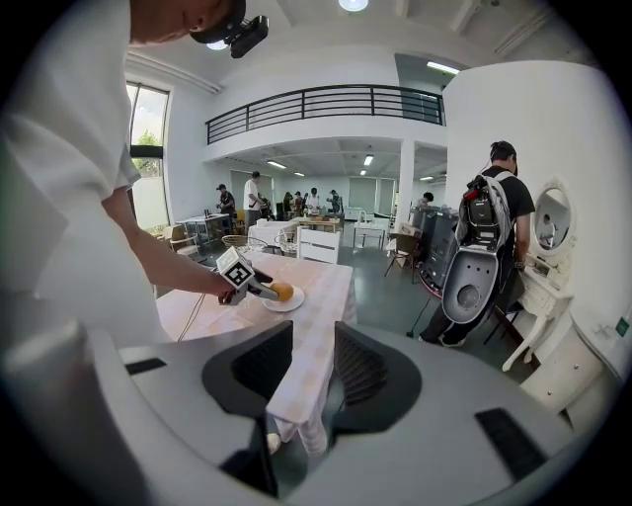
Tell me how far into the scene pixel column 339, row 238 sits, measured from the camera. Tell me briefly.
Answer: Roughly 1073 mm from the viewpoint.
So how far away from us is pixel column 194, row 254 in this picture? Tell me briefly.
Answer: Looks like 2915 mm.
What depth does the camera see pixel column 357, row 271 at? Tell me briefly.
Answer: About 2425 mm from the camera.
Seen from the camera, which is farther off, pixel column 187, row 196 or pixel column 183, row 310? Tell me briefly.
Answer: Looks like pixel column 187, row 196.
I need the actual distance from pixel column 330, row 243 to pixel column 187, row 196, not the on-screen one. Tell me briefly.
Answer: Roughly 4715 mm in a straight line.
